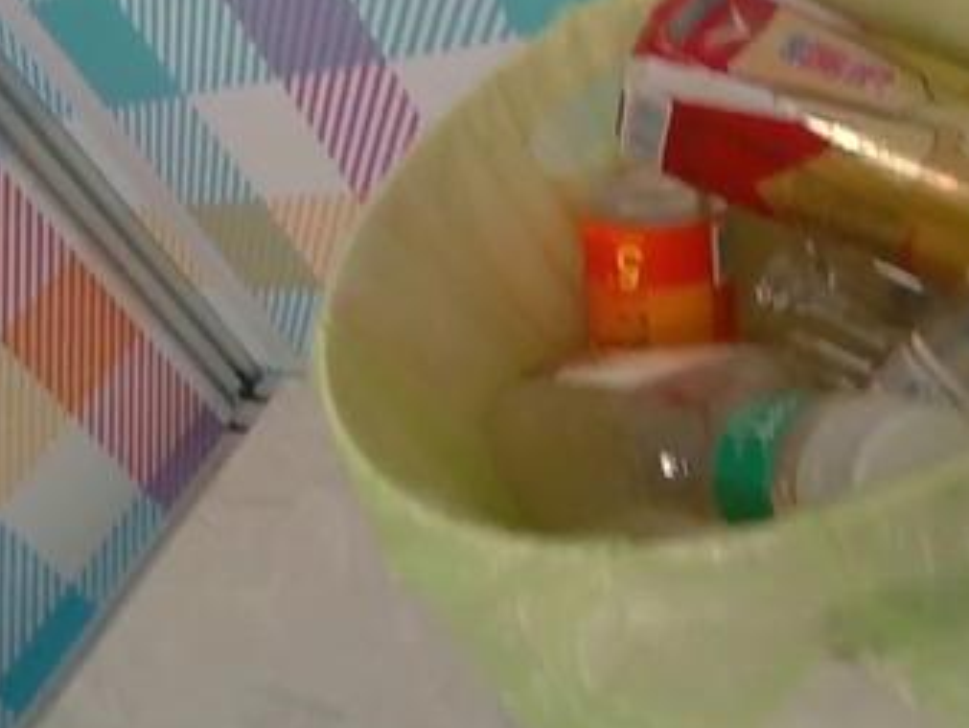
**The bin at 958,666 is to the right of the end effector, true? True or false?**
True.

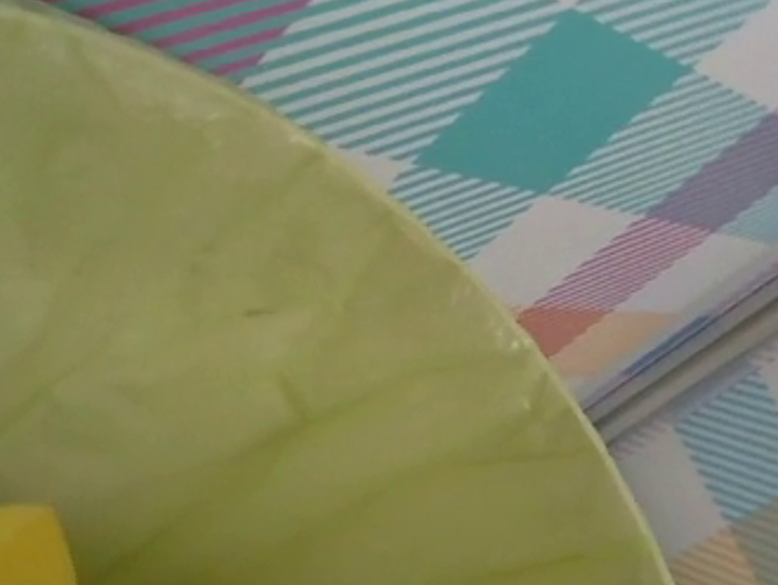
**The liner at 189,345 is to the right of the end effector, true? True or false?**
False.

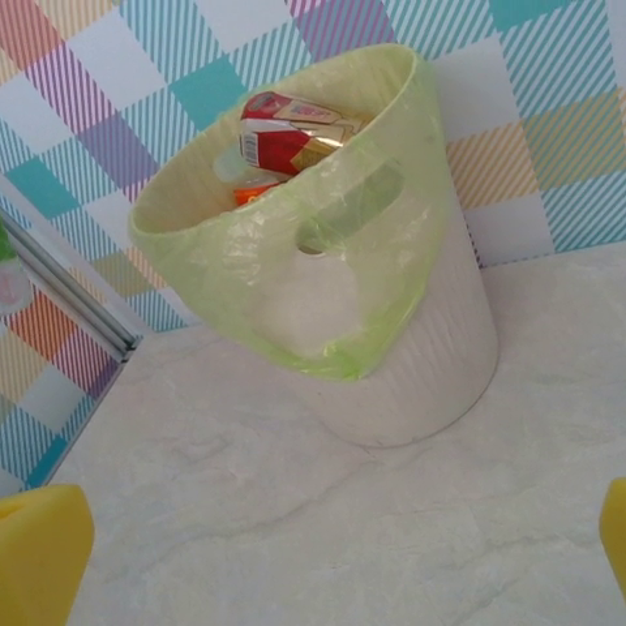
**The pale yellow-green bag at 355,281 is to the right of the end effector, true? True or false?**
True.

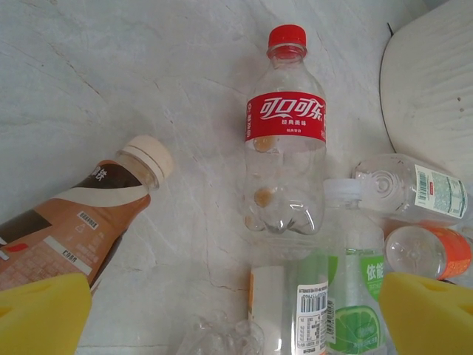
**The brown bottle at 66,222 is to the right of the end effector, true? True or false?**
False.

